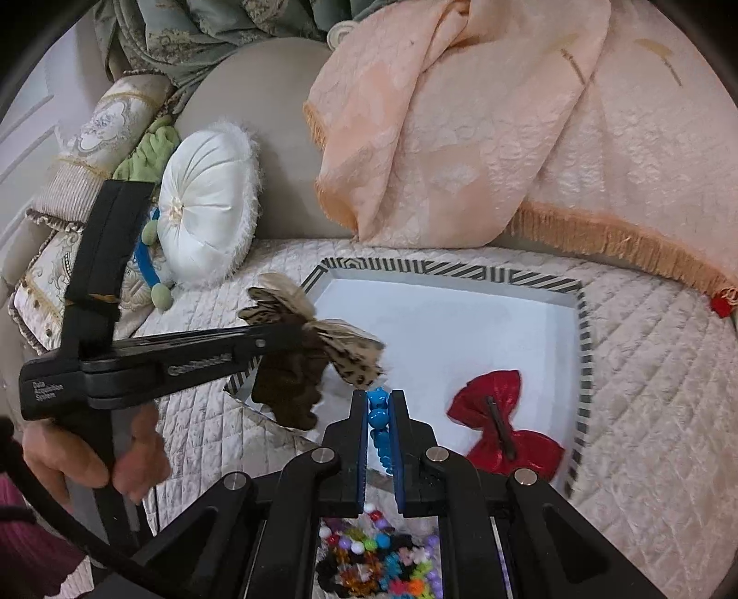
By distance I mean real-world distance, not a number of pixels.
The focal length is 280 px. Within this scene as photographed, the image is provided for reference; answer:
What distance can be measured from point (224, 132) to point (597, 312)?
0.71 metres

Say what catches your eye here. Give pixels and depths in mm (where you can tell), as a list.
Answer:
- white round cushion (208, 203): 441 mm
- blue bead bracelet (378, 429)
- red bow clip (498, 415): 192 mm
- striped-rim tray (461, 270): 299 mm

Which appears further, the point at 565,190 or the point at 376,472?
the point at 565,190

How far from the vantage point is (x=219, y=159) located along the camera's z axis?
1.378 feet

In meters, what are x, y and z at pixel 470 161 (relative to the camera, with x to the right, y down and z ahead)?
(0.119, -0.199, 0.284)

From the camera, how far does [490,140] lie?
25.4 cm

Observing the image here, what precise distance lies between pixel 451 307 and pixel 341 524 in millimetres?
241

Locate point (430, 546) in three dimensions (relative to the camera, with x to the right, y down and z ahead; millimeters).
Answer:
(41, 152, 151)

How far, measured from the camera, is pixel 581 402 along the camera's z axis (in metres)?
0.17

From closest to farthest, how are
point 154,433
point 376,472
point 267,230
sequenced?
1. point 154,433
2. point 376,472
3. point 267,230

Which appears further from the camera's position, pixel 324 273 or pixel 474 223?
pixel 324 273

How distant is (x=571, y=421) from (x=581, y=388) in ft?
0.09

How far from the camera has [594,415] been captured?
178 millimetres

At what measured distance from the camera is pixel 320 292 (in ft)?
1.27

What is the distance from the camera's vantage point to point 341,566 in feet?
0.48

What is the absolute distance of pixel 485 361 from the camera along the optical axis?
0.25 m

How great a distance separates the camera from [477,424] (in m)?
0.20

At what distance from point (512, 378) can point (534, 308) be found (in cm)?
10.1
